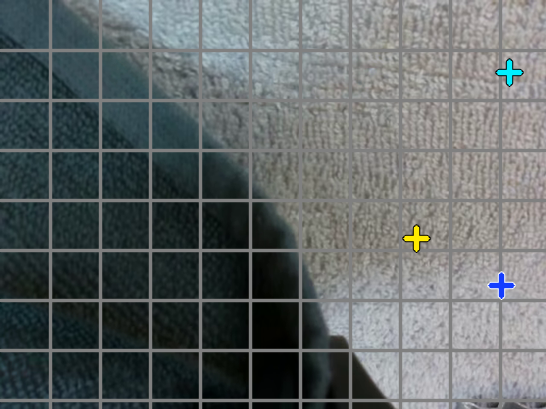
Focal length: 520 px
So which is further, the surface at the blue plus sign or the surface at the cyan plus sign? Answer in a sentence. From the camera's viewpoint, the farther of the surface at the blue plus sign and the surface at the cyan plus sign is the surface at the blue plus sign.
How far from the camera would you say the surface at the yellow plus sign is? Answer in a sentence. Seen from the camera, the surface at the yellow plus sign lies at a depth of 16.7 cm.
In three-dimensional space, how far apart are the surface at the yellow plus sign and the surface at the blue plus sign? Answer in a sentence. The real-world distance between the surface at the yellow plus sign and the surface at the blue plus sign is approximately 3.8 cm.
